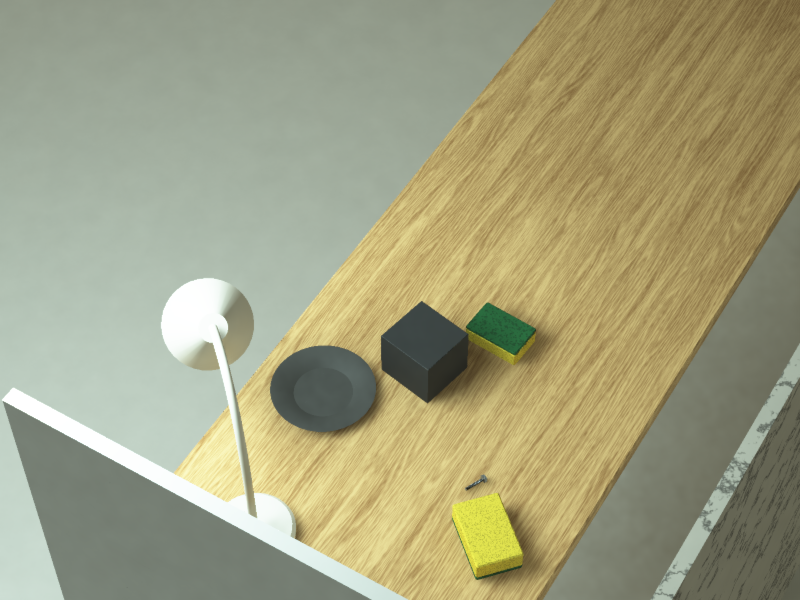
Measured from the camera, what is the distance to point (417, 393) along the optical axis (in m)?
2.608

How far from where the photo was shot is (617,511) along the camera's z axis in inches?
137.52

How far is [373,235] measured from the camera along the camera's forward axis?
9.212 ft

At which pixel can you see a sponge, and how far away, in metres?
(500,333), 2.647 metres

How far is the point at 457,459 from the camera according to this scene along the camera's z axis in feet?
8.351

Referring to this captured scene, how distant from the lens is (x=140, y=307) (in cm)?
381.3

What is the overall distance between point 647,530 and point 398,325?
1.084 m

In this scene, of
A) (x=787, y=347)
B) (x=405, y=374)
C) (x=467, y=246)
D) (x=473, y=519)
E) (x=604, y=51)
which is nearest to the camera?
(x=473, y=519)

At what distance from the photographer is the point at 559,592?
338.2 cm

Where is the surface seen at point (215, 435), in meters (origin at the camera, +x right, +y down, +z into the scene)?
(-0.268, 0.197, 2.572)

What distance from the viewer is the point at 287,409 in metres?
2.586

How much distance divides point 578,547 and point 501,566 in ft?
3.466

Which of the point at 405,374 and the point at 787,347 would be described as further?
the point at 787,347

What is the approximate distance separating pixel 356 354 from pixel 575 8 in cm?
85.8

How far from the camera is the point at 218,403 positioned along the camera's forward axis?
11.996ft

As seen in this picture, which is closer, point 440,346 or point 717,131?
point 440,346

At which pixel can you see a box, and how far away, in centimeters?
(424, 351), 256.1 centimeters

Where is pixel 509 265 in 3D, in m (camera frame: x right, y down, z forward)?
(0.171, -0.054, 2.769)

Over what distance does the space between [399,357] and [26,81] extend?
6.503 feet
